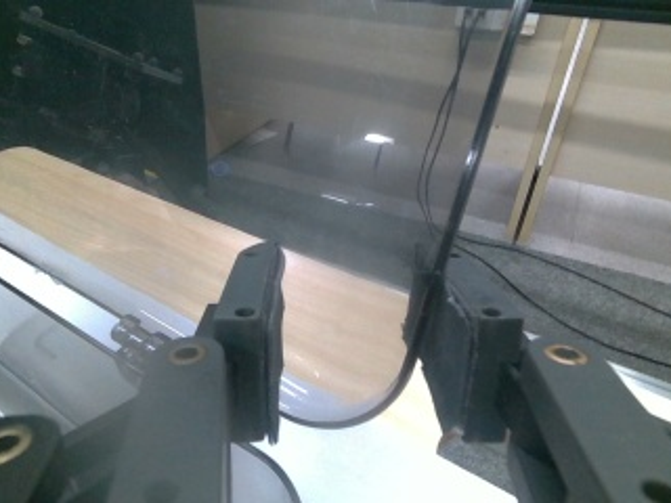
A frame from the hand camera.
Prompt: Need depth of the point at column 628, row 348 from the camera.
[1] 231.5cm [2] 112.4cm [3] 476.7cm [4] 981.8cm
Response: 2

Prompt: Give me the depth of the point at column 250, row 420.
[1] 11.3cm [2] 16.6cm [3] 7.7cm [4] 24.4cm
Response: 3

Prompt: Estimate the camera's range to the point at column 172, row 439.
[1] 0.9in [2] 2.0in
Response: 2

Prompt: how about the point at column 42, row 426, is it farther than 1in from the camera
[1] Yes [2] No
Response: 1

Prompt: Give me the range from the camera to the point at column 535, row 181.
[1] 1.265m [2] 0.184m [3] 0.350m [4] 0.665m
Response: 1

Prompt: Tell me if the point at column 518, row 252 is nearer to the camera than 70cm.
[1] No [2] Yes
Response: 1

